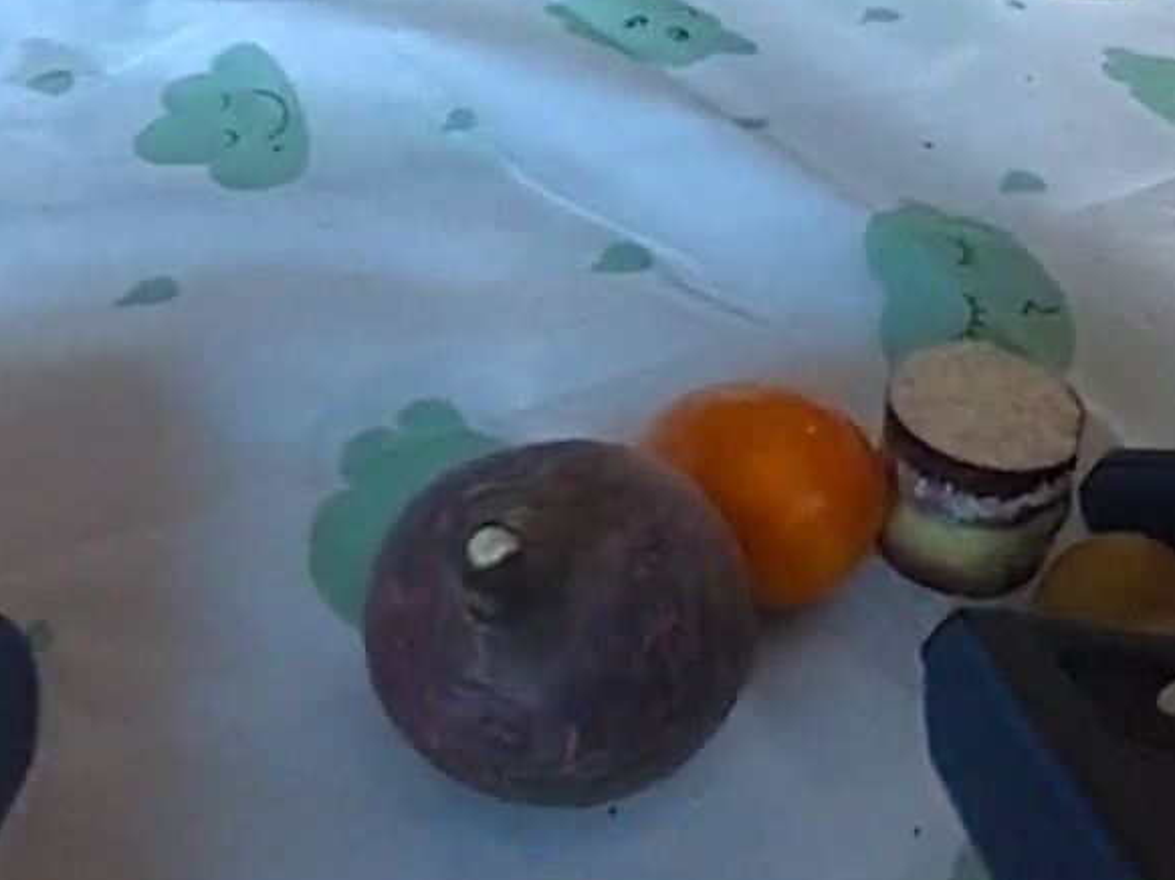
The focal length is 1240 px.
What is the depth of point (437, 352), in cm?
23.7
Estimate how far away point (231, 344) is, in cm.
23.9
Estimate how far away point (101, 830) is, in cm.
15.5
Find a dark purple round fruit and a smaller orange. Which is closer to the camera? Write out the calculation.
Dark purple round fruit: at (562, 616), depth ≈ 14.0 cm
Smaller orange: at (774, 461), depth ≈ 17.0 cm
Depths: 14.0 < 17.0
Closer: dark purple round fruit
